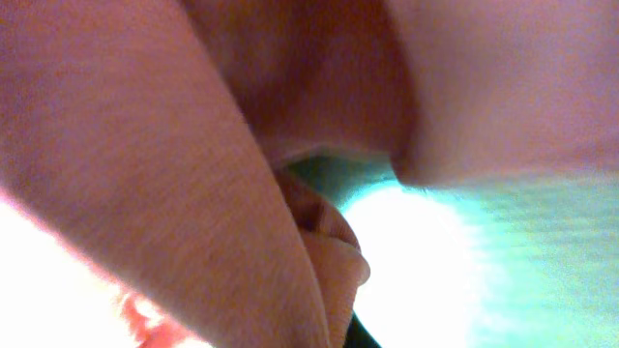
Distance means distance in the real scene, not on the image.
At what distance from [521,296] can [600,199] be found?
0.041 meters

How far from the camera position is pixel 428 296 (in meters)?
0.115

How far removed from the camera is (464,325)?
11.7 cm

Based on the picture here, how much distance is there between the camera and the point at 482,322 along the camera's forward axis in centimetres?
11.5

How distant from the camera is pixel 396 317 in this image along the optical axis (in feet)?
0.407

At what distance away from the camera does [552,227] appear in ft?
0.304

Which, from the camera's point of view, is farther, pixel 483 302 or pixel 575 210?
pixel 483 302

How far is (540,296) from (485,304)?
0.017 metres

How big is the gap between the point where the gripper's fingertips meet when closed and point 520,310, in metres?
0.077

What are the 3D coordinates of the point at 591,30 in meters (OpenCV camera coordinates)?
(0.065, -0.032, 0.071)

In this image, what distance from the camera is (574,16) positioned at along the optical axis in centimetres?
7.1

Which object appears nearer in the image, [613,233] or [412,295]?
[613,233]

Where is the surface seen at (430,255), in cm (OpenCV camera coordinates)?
(4.3, 2.9, 10.8)

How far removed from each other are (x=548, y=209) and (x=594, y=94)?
0.033 meters

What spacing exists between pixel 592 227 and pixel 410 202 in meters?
0.051

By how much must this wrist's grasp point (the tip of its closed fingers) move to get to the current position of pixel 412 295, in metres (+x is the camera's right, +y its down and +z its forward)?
(0.040, 0.011, 0.022)

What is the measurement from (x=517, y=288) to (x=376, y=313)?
0.168ft

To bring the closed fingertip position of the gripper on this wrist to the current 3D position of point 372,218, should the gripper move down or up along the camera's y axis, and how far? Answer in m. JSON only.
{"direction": "up", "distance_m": 0.019}

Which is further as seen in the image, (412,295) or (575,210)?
(412,295)

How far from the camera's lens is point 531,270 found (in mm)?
101

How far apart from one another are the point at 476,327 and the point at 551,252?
0.134 ft

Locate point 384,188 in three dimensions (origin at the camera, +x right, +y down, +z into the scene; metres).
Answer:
(0.025, 0.005, 0.101)

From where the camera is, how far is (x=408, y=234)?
0.106 meters

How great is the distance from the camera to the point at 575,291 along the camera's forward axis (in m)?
0.100
